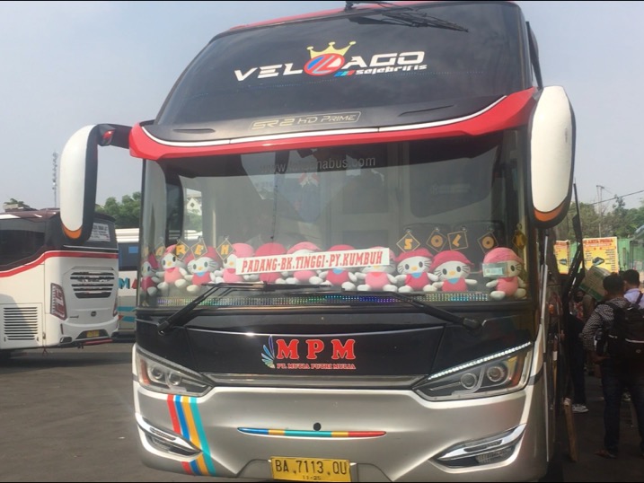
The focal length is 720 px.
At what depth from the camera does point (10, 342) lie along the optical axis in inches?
558

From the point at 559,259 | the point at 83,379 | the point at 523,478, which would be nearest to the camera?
the point at 523,478

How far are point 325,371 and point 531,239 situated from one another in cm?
137

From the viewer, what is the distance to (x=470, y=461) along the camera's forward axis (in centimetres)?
379

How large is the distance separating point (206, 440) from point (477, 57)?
287cm

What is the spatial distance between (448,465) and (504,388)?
502 mm

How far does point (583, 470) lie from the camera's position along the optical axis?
5932 mm

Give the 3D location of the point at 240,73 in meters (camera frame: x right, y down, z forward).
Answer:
(-0.56, -1.16, 4.95)

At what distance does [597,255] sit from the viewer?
74.5ft

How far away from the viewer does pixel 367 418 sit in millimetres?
3881

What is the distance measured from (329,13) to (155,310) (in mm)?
2606

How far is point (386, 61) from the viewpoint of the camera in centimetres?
469

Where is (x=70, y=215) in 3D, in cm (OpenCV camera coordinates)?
(-157, -16, 448)

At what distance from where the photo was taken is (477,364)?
3.82 m

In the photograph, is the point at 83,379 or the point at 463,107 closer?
the point at 463,107

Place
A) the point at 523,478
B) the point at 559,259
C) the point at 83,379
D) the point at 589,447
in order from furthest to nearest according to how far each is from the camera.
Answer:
the point at 83,379 → the point at 559,259 → the point at 589,447 → the point at 523,478

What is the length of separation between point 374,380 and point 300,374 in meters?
0.43

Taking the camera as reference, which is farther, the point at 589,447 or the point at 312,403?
the point at 589,447

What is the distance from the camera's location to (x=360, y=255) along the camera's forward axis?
410 centimetres

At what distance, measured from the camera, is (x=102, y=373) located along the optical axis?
13.4 meters

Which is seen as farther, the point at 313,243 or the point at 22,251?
the point at 22,251

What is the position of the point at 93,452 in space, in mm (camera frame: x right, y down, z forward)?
(-2181, 2014, 6865)

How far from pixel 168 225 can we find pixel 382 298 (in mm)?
1505
